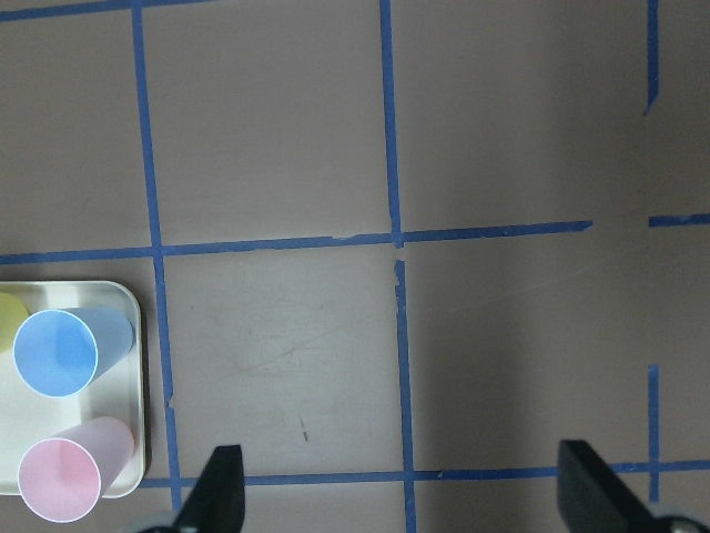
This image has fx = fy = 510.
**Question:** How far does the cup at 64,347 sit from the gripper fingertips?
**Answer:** About 43.1 cm.

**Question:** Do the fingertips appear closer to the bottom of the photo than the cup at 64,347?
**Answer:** Yes.

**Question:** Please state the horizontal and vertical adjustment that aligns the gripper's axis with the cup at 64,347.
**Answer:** 28.7 cm to the left / 5.0 cm down.

